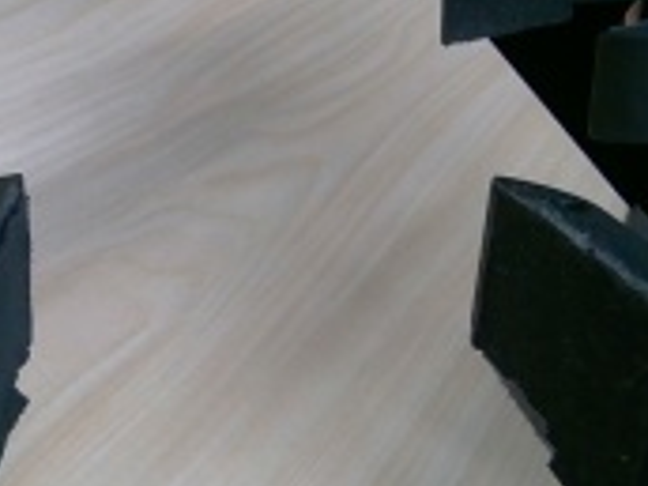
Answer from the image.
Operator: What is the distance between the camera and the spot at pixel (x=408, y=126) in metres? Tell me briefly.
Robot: 0.425 m.
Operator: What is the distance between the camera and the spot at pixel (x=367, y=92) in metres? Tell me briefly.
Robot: 0.416 m.
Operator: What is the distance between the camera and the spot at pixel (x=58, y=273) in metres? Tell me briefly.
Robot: 0.258 m.
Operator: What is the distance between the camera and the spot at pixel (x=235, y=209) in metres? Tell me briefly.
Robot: 0.322 m.
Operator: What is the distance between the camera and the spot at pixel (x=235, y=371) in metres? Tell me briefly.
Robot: 0.288 m.
